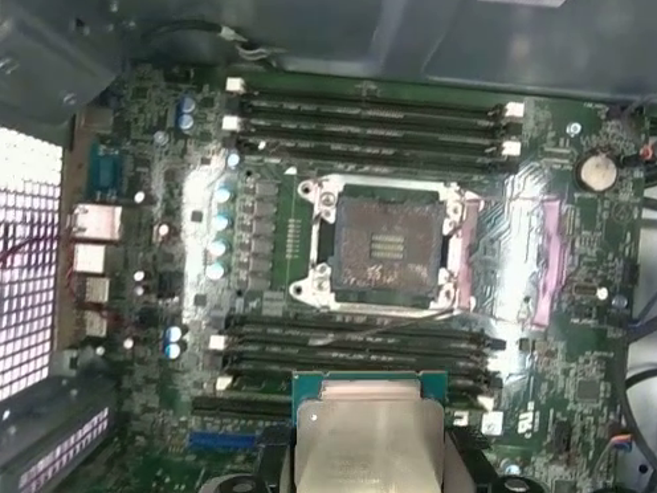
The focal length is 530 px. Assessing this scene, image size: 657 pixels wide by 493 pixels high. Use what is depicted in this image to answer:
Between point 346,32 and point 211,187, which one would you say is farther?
point 211,187

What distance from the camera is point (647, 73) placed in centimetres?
24.4

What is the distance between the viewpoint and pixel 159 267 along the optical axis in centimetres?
29.3

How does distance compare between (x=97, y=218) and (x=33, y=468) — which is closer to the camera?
(x=33, y=468)

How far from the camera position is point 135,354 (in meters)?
0.293

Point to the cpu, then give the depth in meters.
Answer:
(366, 469), 0.145 meters

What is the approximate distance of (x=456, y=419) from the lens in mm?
292

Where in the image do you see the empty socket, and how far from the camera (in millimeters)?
(386, 245), 290 millimeters

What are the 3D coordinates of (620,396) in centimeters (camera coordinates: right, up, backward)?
(16.3, -8.4, -28.8)

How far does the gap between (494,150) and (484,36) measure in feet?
0.252

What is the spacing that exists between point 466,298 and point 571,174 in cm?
9.2

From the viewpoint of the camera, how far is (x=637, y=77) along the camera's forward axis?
0.252m

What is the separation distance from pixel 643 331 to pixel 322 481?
0.671ft

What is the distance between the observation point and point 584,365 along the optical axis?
29.5 cm

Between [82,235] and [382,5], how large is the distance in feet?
0.587

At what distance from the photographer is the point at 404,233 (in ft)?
0.949

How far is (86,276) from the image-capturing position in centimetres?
27.6

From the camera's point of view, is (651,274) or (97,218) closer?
(97,218)

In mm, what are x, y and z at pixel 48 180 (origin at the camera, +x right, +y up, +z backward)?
(-130, 30, -243)
